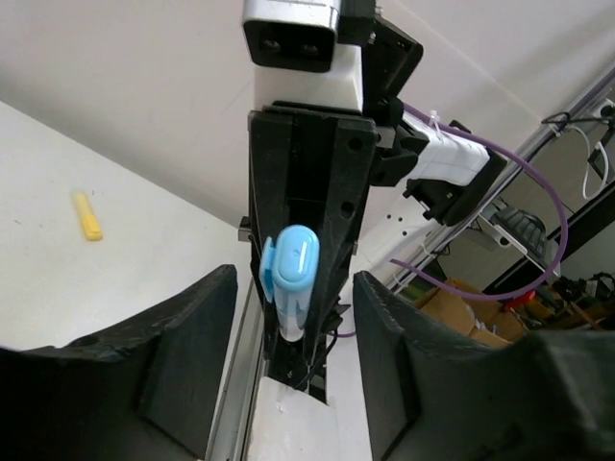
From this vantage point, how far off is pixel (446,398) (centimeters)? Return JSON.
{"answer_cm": 5.2}
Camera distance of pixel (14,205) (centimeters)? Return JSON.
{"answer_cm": 57.0}
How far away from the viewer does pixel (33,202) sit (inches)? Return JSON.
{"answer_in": 23.3}
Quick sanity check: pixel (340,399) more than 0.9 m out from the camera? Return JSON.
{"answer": false}
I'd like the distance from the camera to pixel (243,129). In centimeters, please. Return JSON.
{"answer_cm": 78.8}
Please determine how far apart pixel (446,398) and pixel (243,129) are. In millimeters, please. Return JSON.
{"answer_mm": 790}
